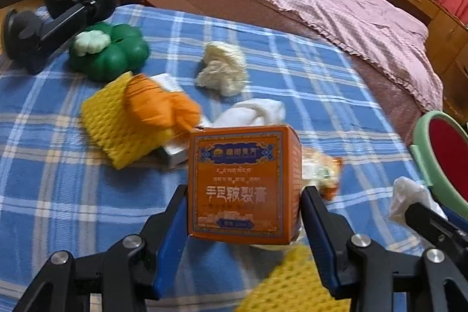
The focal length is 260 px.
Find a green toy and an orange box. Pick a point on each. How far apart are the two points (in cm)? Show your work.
Green toy: at (103, 57), depth ≈ 22.7 cm
Orange box: at (244, 182), depth ≈ 9.8 cm
Offset across the image ≈ 17.1 cm
Depth offset = 22.7 − 9.8 = 12.9 cm
Straight-line distance = √(offset across the image² + depth offset²) = √(17.1² + 12.9²) = 21.4 cm
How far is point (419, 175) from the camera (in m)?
0.30
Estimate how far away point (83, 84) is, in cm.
22.9
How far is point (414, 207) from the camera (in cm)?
15.2
